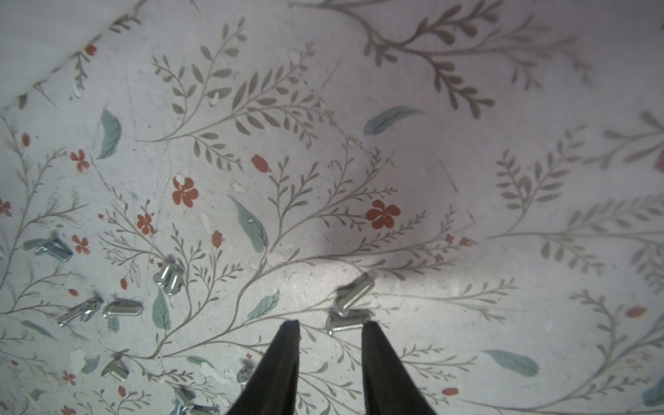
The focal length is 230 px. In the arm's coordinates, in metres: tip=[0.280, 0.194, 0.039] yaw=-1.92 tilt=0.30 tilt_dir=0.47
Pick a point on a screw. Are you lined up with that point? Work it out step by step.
Screw: at (344, 301)
Spot straight below the gripper: (342, 290)
Error right in the picture ≈ 0.002 m
Error up in the picture ≈ -0.005 m
Picture right, in the arm's axes = (cos(yaw), sin(yaw)) = (cos(-1.92), sin(-1.92)) = (-0.342, -0.940)
Picture up, in the arm's axes = (-sin(yaw), cos(yaw)) = (0.940, -0.342)
Move = error right × picture right + error up × picture up = 0.002 × (-0.342, -0.940) + (-0.005) × (0.940, -0.342) = (-0.005, 0.000) m
Goal = tip + move = (0.280, 0.194) + (-0.005, 0.000) = (0.275, 0.194) m
Distance to move = √((-0.005)² + 0.000²) = 0.005 m
Lined up (within 0.02 m)? 0.005 < 0.02, so yes
